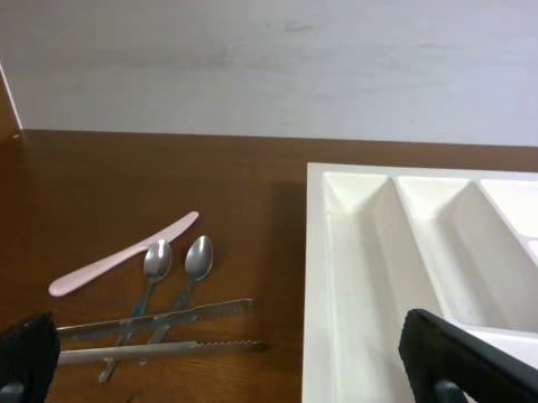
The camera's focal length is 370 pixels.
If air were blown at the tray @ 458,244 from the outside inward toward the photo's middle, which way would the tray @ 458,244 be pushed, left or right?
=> left
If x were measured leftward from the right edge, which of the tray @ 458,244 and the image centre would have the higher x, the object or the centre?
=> the centre
